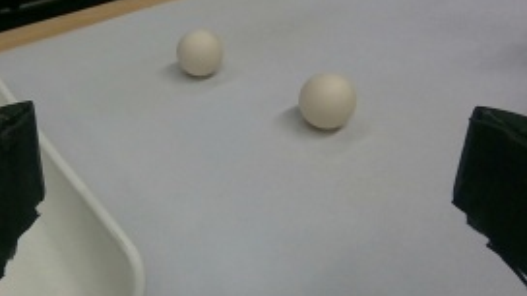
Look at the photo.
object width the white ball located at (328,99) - 3.7 cm
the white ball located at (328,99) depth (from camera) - 27.9 cm
